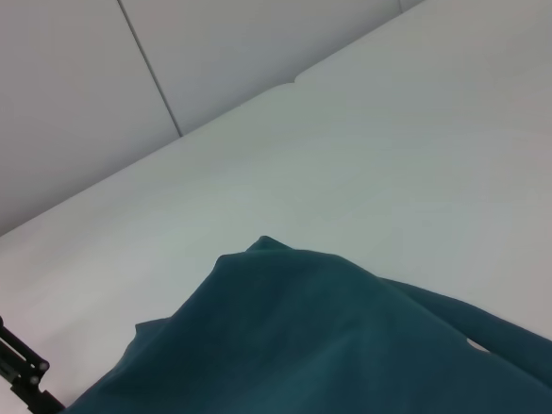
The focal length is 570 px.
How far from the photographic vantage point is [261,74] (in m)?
0.763

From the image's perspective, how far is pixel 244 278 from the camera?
13.96 inches

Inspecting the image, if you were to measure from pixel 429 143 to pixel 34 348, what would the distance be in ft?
1.170

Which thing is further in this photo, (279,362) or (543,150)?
(543,150)

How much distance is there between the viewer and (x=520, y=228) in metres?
0.359

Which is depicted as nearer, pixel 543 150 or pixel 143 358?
pixel 143 358

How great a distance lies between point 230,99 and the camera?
0.751 m

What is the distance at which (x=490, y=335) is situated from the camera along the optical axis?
0.945ft

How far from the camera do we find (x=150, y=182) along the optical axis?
2.051ft

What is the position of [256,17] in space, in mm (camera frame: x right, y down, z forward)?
(-25, -241, 734)

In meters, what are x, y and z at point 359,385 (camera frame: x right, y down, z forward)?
(0.041, 0.088, 0.281)

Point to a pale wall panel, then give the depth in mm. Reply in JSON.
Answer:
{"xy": [55, 80], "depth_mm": 631}

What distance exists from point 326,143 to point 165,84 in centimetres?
24.7

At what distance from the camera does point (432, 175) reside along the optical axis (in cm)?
44.5

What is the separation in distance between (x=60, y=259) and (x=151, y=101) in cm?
24.0

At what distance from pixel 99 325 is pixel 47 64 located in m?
0.331

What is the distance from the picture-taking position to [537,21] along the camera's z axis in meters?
0.638

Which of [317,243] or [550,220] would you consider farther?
[317,243]
